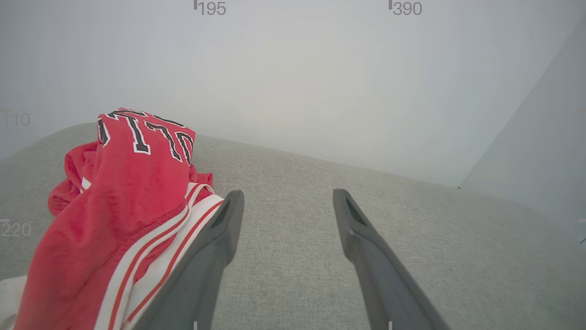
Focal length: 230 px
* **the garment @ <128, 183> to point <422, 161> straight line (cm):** 69.9
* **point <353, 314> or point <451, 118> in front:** point <353, 314>
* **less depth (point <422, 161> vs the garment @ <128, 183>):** garment @ <128, 183>
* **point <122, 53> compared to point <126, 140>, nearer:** point <126, 140>
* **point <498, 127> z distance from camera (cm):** 61.3
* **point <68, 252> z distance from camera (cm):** 14.4
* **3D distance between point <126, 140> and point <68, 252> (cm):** 9.1
